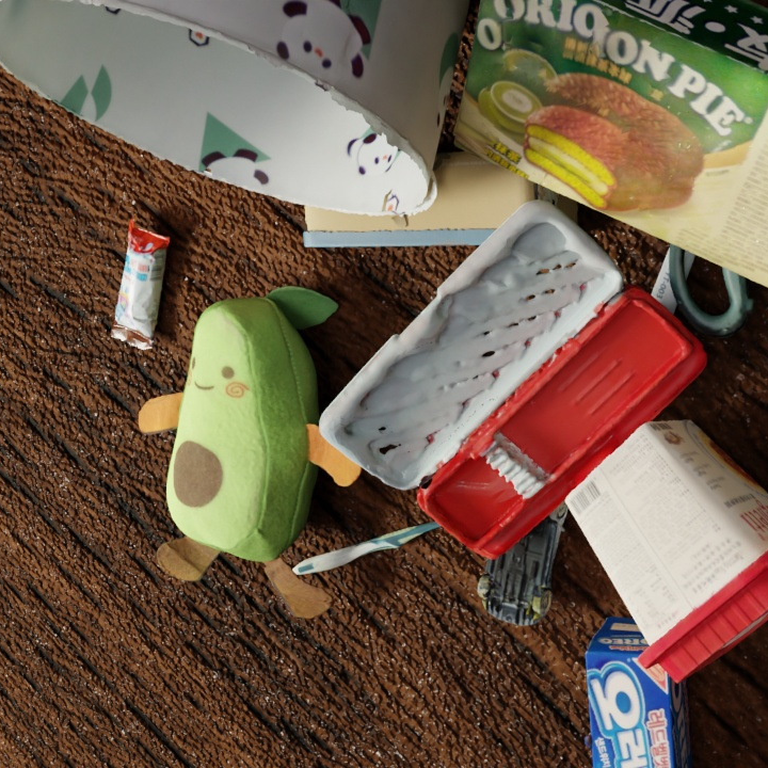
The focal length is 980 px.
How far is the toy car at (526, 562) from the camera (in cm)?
66.6
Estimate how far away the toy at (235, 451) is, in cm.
71.9
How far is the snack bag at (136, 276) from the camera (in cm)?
77.7
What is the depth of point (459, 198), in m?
0.597
